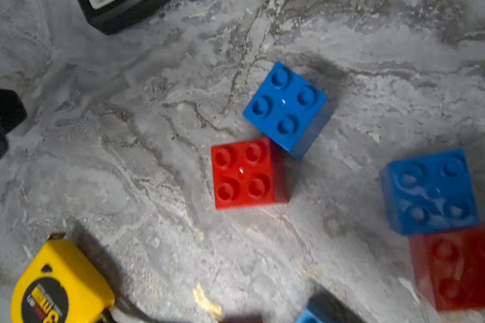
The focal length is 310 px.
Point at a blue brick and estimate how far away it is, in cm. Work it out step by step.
Location: (289, 109)
Endpoints: (270, 137), (308, 82)
Apparent span = √((308 − 270)² + (137 − 82)²) = 67 px
Physical span ≈ 3.1 cm
Depth = focal length × physical span ÷ apparent span = 310 × 3.1 ÷ 67 = 14.3 cm
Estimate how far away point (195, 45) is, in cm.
20.8
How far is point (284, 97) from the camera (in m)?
0.153
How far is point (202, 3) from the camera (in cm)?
20.9
